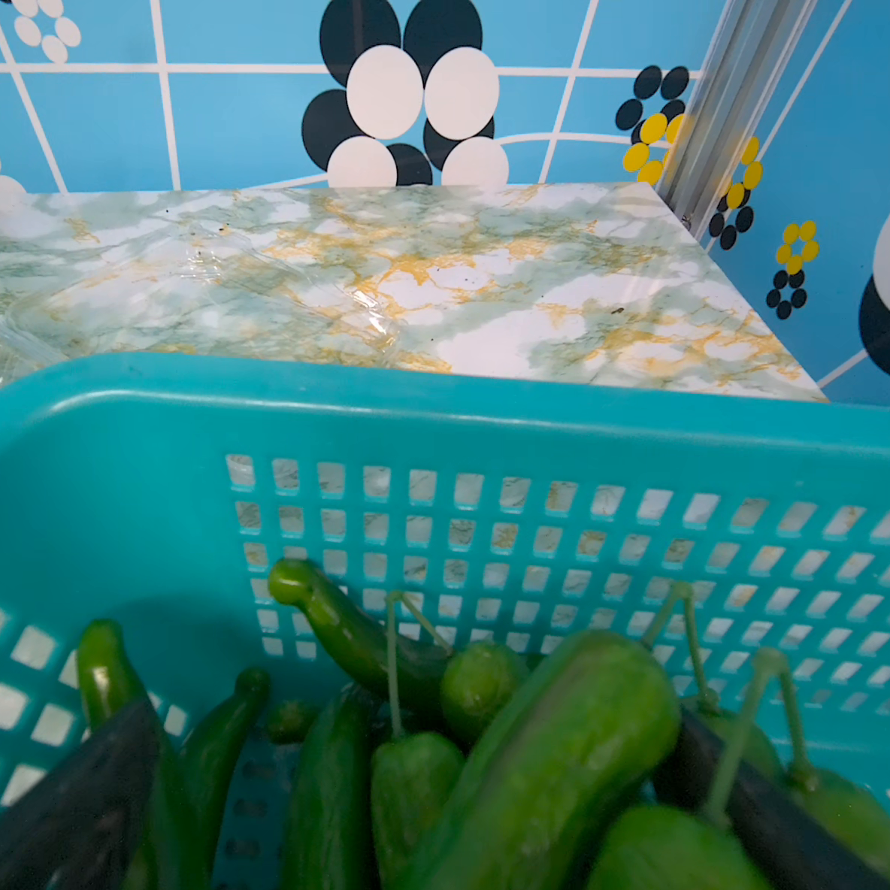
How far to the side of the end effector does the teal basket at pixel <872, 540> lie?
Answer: 110 millimeters right
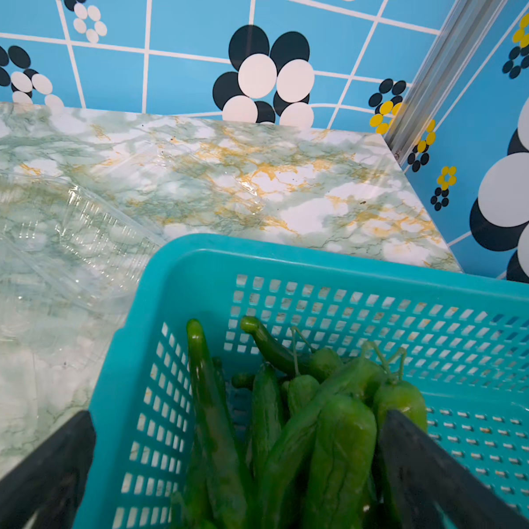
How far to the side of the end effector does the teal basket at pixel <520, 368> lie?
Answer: 218 millimeters right
